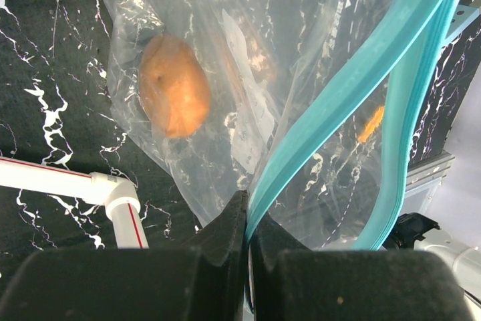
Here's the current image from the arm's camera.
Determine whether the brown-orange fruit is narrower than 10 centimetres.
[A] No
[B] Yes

[B] Yes

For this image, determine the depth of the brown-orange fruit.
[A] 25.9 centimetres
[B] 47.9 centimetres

[A] 25.9 centimetres

